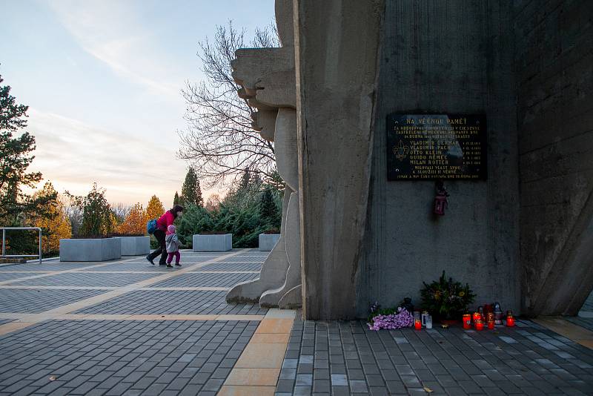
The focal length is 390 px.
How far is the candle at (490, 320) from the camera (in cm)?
484.8
